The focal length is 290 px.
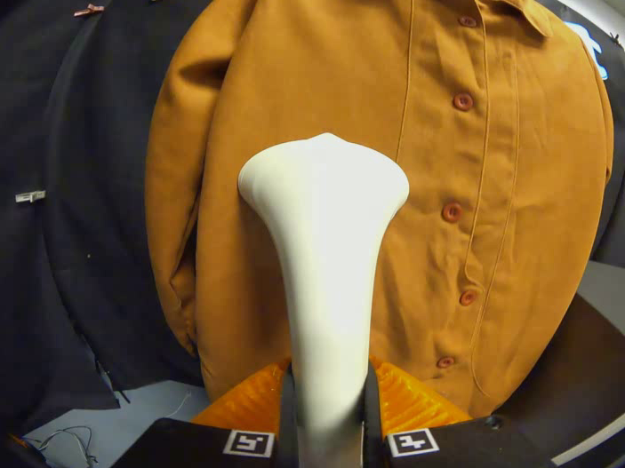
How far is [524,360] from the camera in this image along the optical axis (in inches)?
7.83

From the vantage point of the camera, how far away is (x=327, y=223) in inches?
4.72

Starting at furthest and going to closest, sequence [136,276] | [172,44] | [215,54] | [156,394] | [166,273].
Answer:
1. [156,394]
2. [136,276]
3. [172,44]
4. [166,273]
5. [215,54]

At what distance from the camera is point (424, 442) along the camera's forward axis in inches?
2.25

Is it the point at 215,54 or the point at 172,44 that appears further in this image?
the point at 172,44

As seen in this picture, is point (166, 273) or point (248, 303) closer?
point (248, 303)

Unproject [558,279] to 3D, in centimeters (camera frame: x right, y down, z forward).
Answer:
(21.6, 4.5, 18.6)

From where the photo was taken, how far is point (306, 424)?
0.338ft

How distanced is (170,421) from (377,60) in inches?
9.83

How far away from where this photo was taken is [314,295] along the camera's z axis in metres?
0.114

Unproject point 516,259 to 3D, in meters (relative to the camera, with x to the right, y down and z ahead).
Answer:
(0.167, 0.024, 0.196)

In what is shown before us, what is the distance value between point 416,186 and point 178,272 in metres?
0.207

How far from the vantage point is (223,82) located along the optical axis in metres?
0.174

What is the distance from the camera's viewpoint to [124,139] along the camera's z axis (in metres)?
0.544

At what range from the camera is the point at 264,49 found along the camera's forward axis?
0.164m

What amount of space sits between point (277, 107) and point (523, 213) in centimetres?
20.6

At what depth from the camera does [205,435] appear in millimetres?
62

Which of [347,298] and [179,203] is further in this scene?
[179,203]

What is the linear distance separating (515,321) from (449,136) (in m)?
0.191

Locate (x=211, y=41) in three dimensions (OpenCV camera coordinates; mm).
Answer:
(-80, -166, 162)

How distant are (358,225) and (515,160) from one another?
0.157 metres

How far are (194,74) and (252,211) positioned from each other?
5.04 inches

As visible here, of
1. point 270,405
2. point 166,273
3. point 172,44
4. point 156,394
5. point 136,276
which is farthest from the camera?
point 156,394
